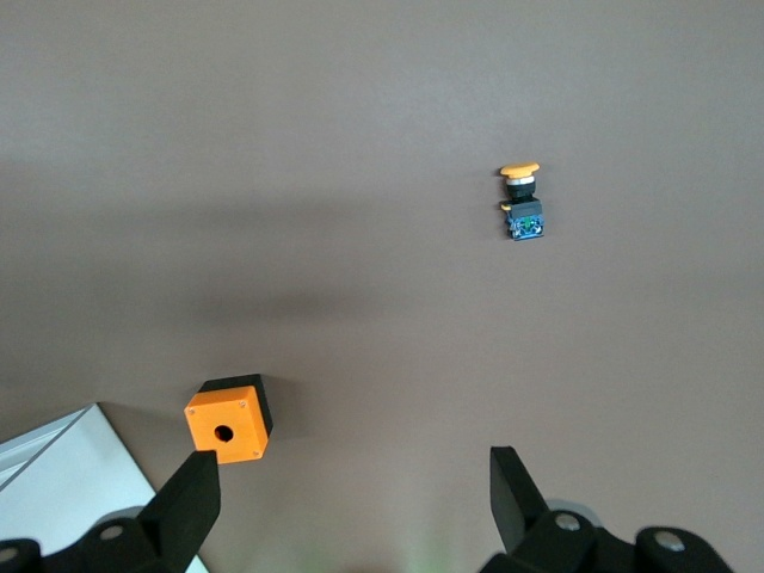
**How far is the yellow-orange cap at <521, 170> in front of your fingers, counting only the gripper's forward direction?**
323 mm.

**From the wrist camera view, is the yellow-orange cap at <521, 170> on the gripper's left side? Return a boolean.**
False

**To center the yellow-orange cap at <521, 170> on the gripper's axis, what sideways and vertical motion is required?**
Right 153 mm, up 144 mm.

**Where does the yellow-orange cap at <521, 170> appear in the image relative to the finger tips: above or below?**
Above.

